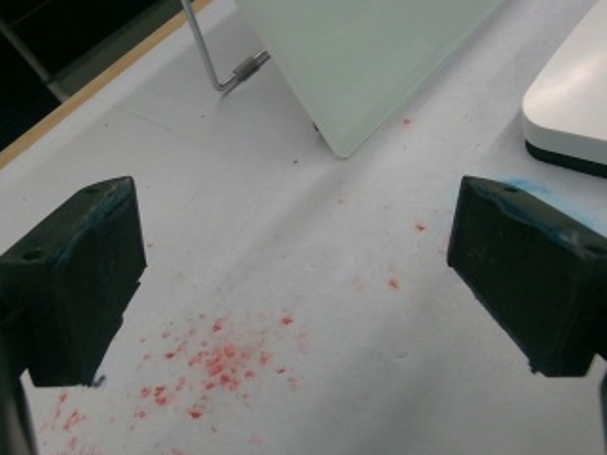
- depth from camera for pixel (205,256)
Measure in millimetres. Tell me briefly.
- Close to 210 mm.
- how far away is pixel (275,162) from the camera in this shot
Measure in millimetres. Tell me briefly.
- About 239 mm.
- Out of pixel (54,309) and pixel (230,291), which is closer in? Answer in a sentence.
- That would be pixel (54,309).
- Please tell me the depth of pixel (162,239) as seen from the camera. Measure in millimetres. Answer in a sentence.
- It's 228 mm away.
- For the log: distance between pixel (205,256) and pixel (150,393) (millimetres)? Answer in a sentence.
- That's roughly 70 mm.
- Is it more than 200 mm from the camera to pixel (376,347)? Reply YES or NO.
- NO
